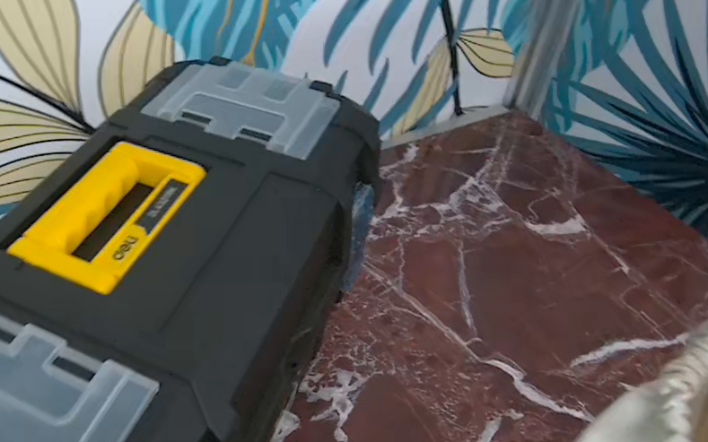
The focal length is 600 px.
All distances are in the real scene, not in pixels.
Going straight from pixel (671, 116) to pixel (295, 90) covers 50.3 cm.
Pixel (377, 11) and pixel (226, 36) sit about 18.7 cm from each other.
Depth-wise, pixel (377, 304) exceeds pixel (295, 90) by 10.3 cm.
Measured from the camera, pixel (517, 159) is 79.4 cm away.
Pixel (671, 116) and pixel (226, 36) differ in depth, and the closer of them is pixel (226, 36).
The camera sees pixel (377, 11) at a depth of 71.2 cm.
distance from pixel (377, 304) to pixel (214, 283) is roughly 28.0 cm
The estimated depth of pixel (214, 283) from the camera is 32.0 cm.
